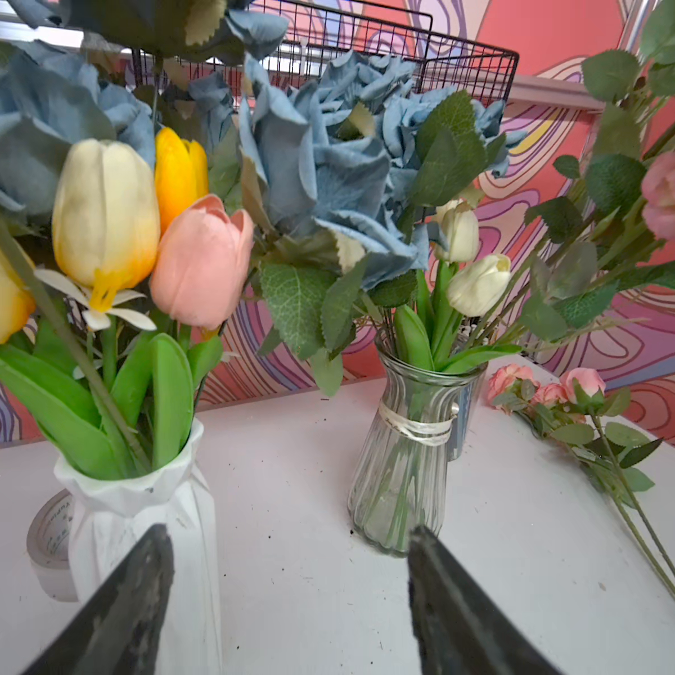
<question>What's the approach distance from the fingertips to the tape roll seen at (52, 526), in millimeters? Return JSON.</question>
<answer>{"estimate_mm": 189}</answer>
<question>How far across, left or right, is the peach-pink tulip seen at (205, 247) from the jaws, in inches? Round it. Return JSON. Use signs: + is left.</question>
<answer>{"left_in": 1}</answer>
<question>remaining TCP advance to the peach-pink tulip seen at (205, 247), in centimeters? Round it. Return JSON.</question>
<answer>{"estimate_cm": 6}</answer>
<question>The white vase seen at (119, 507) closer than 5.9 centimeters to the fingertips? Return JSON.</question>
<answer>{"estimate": false}</answer>
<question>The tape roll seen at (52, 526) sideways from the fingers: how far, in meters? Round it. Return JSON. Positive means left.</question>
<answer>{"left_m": 0.23}</answer>
